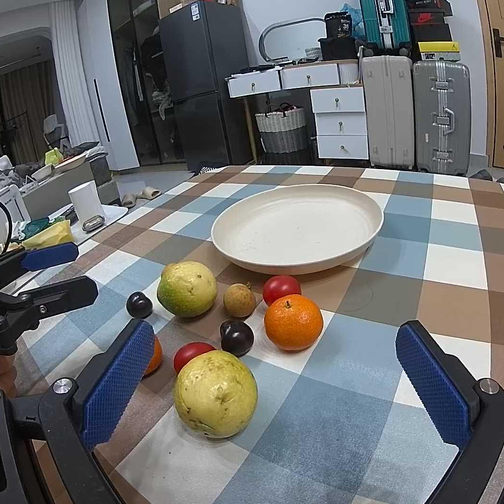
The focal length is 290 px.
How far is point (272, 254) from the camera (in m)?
0.331
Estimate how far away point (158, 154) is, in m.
2.898
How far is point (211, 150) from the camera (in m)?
2.386
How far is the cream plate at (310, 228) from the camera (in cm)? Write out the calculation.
True size ≈ 20.1 cm
Edge pixels: (211, 229), (379, 229)
Apparent size = 379 - 211 = 168 px
Depth = focal length × true size / apparent size = 290 × 20.1 / 168 = 34.7 cm
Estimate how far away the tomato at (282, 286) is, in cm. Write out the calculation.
True size ≈ 3.1 cm
Edge pixels: (262, 293), (297, 281)
Apparent size = √((297 - 262)² + (293 - 281)²) = 37 px
Depth = focal length × true size / apparent size = 290 × 3.1 / 37 = 24.3 cm
